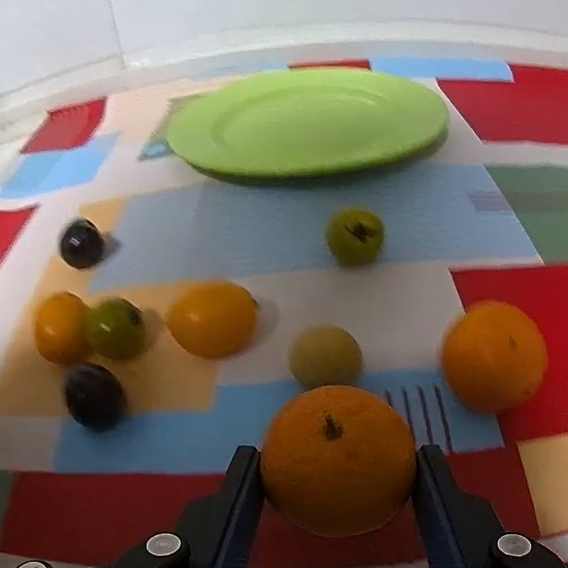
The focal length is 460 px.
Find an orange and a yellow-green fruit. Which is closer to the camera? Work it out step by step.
Orange: pixel (337, 455), depth ~ 9.9 cm
Yellow-green fruit: pixel (324, 354), depth ~ 17.0 cm
Depths: 9.9 < 17.0
Answer: orange
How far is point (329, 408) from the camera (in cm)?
10.6
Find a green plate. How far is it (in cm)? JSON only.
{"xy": [303, 120], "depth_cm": 34.7}
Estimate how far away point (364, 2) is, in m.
0.393
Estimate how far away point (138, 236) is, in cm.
26.0
